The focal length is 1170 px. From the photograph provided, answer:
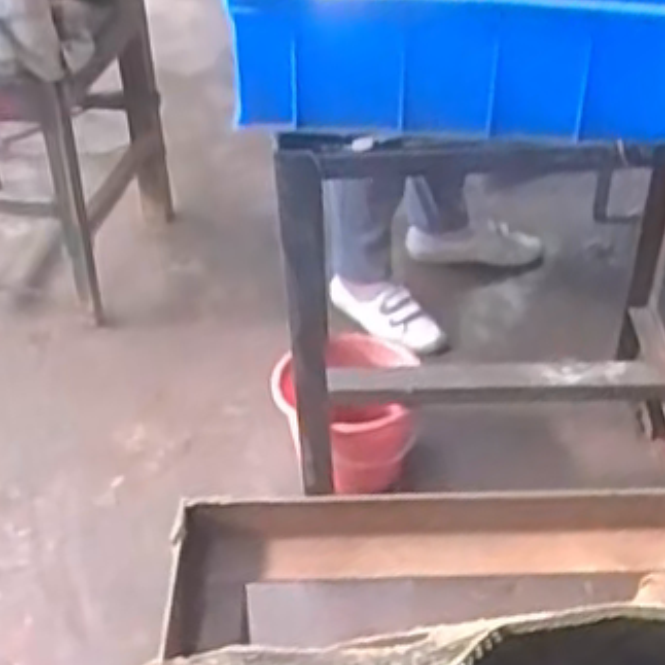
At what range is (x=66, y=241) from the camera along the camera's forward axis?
7.088ft

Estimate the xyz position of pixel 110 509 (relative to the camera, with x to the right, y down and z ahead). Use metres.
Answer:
(-0.344, 0.275, 1.826)

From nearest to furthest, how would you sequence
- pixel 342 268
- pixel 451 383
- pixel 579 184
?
pixel 451 383, pixel 342 268, pixel 579 184

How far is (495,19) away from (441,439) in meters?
0.902

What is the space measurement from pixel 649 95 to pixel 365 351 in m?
0.688

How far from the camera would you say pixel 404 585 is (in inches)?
29.35

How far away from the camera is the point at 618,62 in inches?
44.09

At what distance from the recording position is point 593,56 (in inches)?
44.07

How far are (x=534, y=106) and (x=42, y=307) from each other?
1340mm

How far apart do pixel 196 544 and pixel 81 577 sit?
1011mm

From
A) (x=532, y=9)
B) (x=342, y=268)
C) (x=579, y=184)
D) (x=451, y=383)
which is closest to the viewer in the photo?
(x=532, y=9)

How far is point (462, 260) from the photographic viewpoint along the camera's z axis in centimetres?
225.4

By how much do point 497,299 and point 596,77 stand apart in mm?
1121

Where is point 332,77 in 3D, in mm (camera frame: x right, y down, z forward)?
(1, -251, 1178)

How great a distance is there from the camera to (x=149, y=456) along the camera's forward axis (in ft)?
6.256

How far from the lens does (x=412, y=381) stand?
1621mm

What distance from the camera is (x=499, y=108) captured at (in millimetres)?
1169

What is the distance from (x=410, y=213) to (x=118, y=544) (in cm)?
81.9

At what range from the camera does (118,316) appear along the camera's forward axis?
7.188 ft

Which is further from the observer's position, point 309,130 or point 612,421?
point 612,421

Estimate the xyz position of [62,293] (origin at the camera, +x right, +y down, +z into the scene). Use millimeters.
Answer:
(-506, -72, 2250)

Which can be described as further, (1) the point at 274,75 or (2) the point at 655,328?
(2) the point at 655,328

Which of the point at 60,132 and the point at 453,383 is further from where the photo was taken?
the point at 60,132
